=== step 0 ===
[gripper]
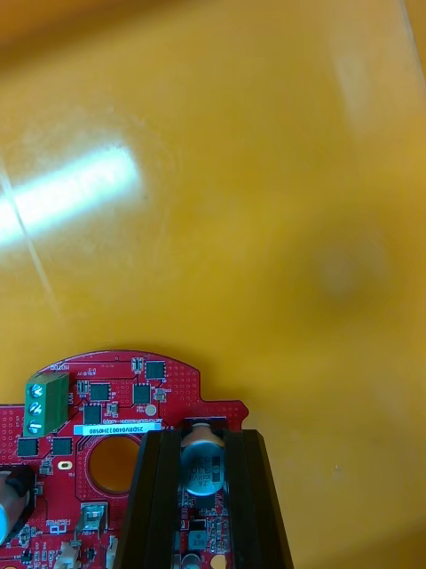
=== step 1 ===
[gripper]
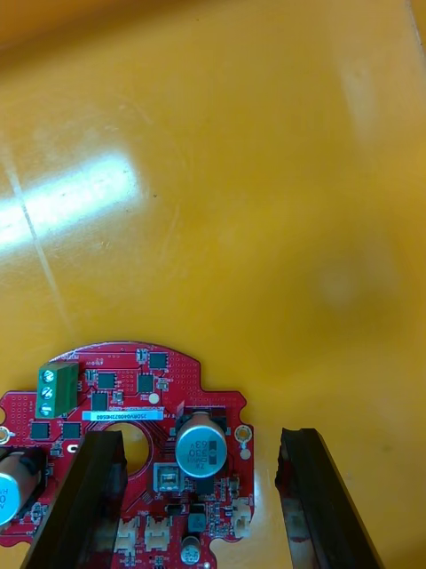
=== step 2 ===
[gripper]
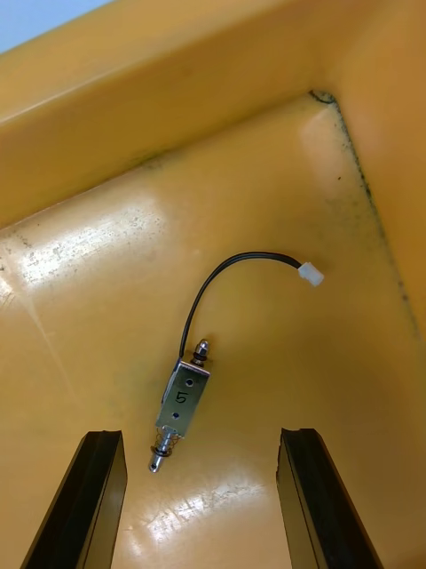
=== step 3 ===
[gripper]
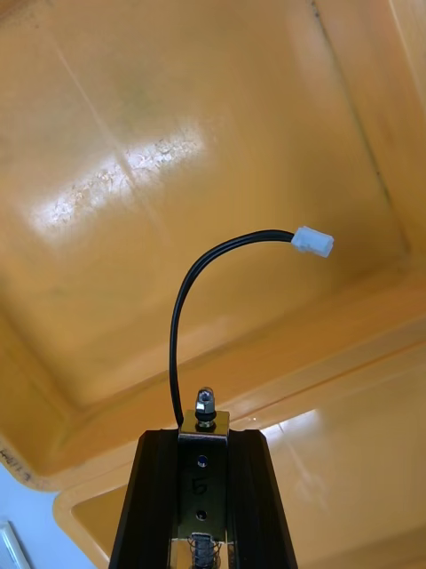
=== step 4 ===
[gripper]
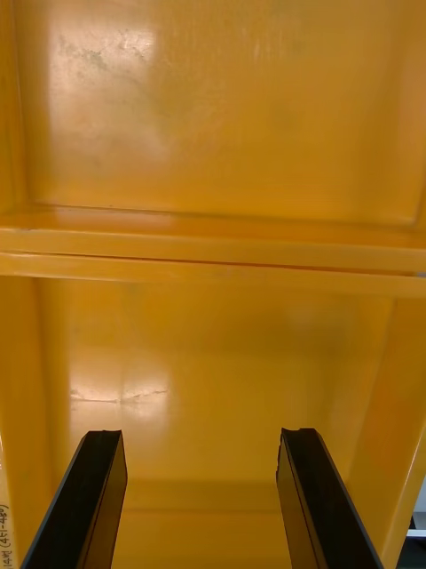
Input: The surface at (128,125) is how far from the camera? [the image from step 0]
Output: about 12.3 centimeters
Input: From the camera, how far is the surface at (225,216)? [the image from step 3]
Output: about 25.1 centimeters
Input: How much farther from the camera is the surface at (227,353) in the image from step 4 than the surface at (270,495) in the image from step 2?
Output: 14.4 centimeters
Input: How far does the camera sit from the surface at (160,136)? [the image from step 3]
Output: about 23.6 centimeters
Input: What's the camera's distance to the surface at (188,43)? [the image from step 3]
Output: about 21.9 centimeters
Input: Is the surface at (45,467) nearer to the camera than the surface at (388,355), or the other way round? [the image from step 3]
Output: the surface at (388,355)
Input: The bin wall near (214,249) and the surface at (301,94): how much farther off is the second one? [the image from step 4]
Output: about 3.3 centimeters
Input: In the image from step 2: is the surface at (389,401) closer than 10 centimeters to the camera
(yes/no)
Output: no
